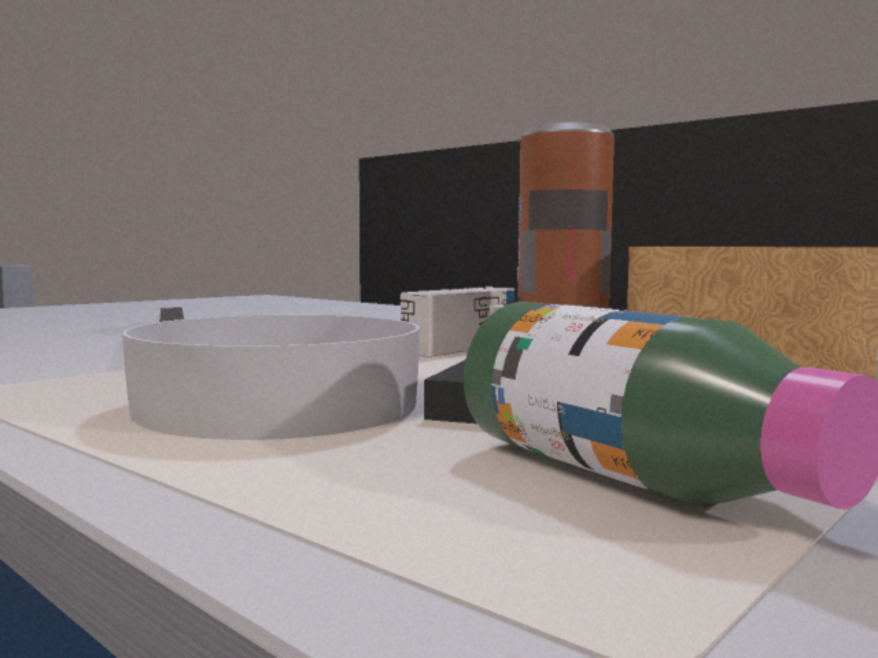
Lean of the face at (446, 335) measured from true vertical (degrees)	0
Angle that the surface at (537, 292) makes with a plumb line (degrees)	0
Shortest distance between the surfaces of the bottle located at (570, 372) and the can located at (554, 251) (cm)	15.5
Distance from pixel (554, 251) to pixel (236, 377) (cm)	21.9
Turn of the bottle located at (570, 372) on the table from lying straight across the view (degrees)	56
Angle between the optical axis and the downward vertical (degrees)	84
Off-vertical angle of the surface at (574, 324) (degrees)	59
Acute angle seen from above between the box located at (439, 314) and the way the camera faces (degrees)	41
